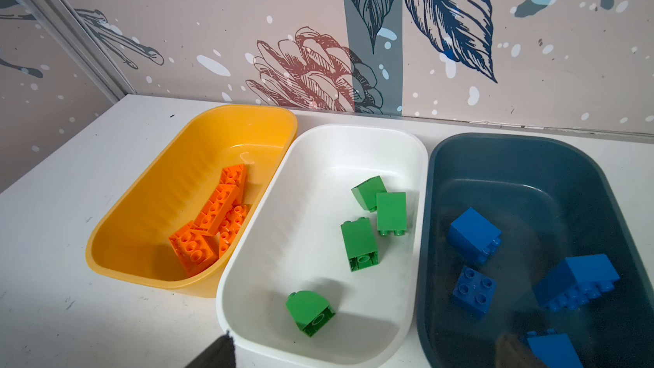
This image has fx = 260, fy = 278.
right or left: where does the yellow container at column 114, row 218 have to go to get to the white container at column 252, row 291?
Answer: right
moving the gripper 5 cm forward: do the fingertips end up short of the white container at column 252, row 291?
Answer: Yes.
To get to the white container at column 252, row 291, what vertical direction in the photo does the yellow container at column 114, row 218 need to move in?
Answer: down
Will the fingertips stop short of the yellow container at column 114, row 218 if the gripper is pushed forward 40 cm?
Answer: No.
